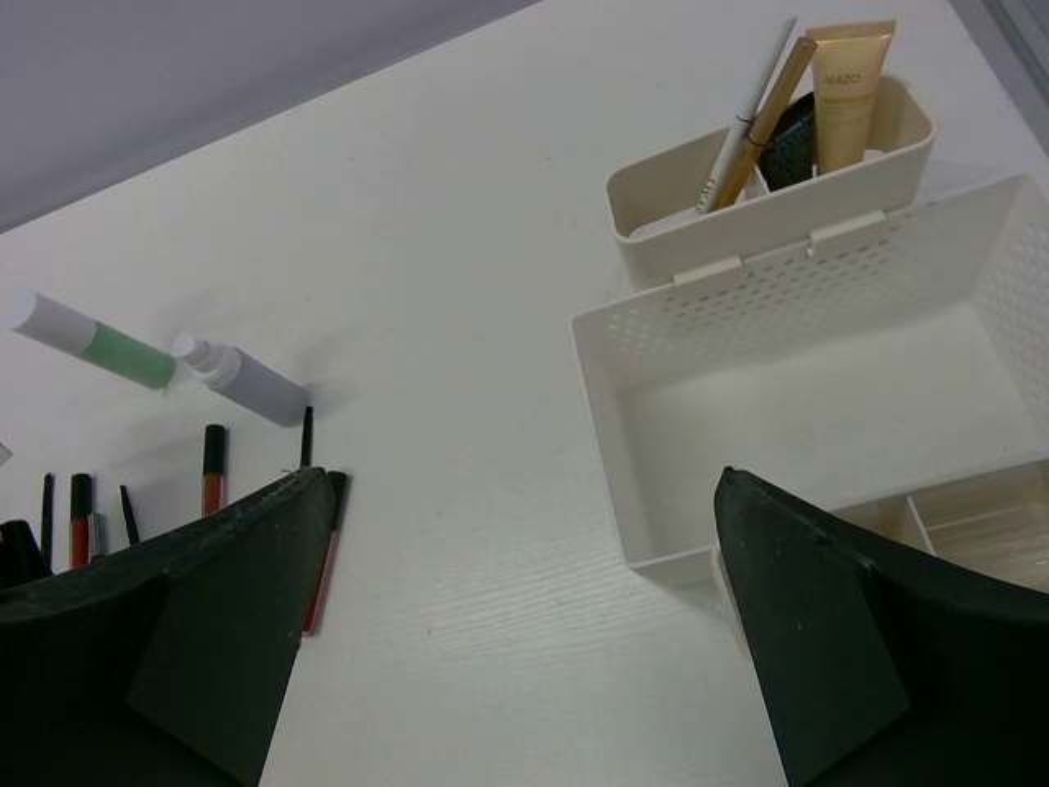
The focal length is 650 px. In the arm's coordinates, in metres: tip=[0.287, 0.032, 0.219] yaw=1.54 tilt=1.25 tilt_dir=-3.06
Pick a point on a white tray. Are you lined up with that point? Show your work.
White tray: pixel (656, 320)
Going straight down, the gripper lands at: (623, 551)
Gap right in the picture ≈ 0.018 m
Gap up in the picture ≈ 0.114 m
Picture right, in the arm's axes = (cos(yaw), sin(yaw)) = (cos(1.54), sin(1.54)) = (0.031, 1.000)
Picture up, in the arm's axes = (-sin(yaw), cos(yaw)) = (-1.000, 0.031)
Move = gap right × picture right + gap up × picture up = 0.018 × (0.031, 1.000) + 0.114 × (-1.000, 0.031) = (-0.113, 0.022) m
Goal = tip + move = (0.287, 0.032) + (-0.113, 0.022) = (0.174, 0.054) m
Length of the move = √((-0.113)² + 0.022²) = 0.115 m
Lined up (within 0.02 m)? 0.115 ≥ 0.02, so no
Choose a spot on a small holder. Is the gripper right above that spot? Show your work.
Small holder: pixel (656, 205)
Going straight down, the gripper lands at: (623, 551)
Gap right in the picture ≈ 0.026 m
Gap up in the picture ≈ 0.159 m
Picture right, in the arm's axes = (cos(yaw), sin(yaw)) = (cos(1.54), sin(1.54)) = (0.031, 1.000)
Picture up, in the arm's axes = (-sin(yaw), cos(yaw)) = (-1.000, 0.031)
Move = gap right × picture right + gap up × picture up = 0.026 × (0.031, 1.000) + 0.159 × (-1.000, 0.031) = (-0.158, 0.031) m
Goal = tip + move = (0.287, 0.032) + (-0.158, 0.031) = (0.129, 0.063) m
Length of the move = √((-0.158)² + 0.031²) = 0.161 m
Lined up (within 0.02 m)? 0.161 ≥ 0.02, so no
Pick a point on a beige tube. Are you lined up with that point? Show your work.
Beige tube: pixel (848, 90)
Going straight down, the gripper lands at: (623, 551)
Gap right in the picture ≈ 0.107 m
Gap up in the picture ≈ 0.163 m
Picture right, in the arm's axes = (cos(yaw), sin(yaw)) = (cos(1.54), sin(1.54)) = (0.031, 1.000)
Picture up, in the arm's axes = (-sin(yaw), cos(yaw)) = (-1.000, 0.031)
Move = gap right × picture right + gap up × picture up = 0.107 × (0.031, 1.000) + 0.163 × (-1.000, 0.031) = (-0.160, 0.112) m
Goal = tip + move = (0.287, 0.032) + (-0.160, 0.112) = (0.127, 0.144) m
Length of the move = √((-0.160)² + 0.112²) = 0.195 m
Lined up (within 0.02 m)? 0.195 ≥ 0.02, so no
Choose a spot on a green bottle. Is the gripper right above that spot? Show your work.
Green bottle: pixel (99, 345)
Going straight down, the gripper lands at: (623, 551)
Gap right in the picture ≈ -0.378 m
Gap up in the picture ≈ 0.168 m
Picture right, in the arm's axes = (cos(yaw), sin(yaw)) = (cos(1.54), sin(1.54)) = (0.031, 1.000)
Picture up, in the arm's axes = (-sin(yaw), cos(yaw)) = (-1.000, 0.031)
Move = gap right × picture right + gap up × picture up = -0.378 × (0.031, 1.000) + 0.168 × (-1.000, 0.031) = (-0.180, -0.373) m
Goal = tip + move = (0.287, 0.032) + (-0.180, -0.373) = (0.107, -0.341) m
Length of the move = √((-0.180)² + (-0.373)²) = 0.414 m
Lined up (within 0.02 m)? 0.414 ≥ 0.02, so no
